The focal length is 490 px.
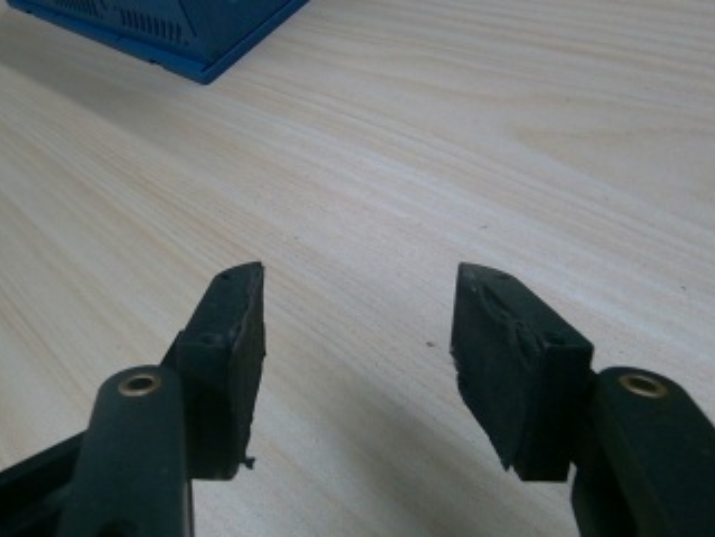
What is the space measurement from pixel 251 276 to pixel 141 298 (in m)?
0.094

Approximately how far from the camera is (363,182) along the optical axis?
0.592ft

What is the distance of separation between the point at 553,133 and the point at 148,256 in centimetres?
15.4

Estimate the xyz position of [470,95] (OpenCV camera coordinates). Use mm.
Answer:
(44, -69, 197)

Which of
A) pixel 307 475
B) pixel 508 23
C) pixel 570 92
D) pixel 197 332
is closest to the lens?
pixel 197 332

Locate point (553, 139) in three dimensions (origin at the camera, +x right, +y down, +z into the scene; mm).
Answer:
(68, -45, 176)

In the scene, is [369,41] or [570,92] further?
[369,41]

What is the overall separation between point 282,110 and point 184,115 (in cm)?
5.0

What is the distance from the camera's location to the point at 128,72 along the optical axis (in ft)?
0.843

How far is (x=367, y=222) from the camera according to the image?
169 mm

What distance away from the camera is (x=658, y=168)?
162 millimetres

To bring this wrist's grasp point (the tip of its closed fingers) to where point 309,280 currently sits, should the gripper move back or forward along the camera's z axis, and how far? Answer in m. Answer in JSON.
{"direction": "forward", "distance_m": 0.047}

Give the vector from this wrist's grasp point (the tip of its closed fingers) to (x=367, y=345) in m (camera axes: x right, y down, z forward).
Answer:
(0.004, 0.016, 0.031)

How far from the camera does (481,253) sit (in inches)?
6.10

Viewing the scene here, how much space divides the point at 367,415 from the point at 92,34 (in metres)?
0.288

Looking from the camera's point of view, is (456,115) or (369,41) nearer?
(456,115)

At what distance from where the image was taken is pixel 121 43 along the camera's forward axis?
0.266 meters

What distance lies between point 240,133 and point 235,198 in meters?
0.039

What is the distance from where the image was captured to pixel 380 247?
0.163 meters

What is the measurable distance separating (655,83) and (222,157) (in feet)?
0.546

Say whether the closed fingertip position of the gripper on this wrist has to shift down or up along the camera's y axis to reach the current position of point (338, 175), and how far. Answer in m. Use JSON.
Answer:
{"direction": "up", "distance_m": 0.042}

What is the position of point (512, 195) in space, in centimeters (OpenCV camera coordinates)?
(5.1, -2.4, 16.5)

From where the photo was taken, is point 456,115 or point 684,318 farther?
point 456,115

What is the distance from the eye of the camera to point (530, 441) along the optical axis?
0.075 metres

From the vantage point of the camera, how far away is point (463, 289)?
3.73 inches

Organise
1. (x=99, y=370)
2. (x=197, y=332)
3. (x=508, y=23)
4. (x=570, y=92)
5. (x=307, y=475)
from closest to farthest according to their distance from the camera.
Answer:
(x=197, y=332), (x=307, y=475), (x=99, y=370), (x=570, y=92), (x=508, y=23)

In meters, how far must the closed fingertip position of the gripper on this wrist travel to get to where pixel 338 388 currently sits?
0.037
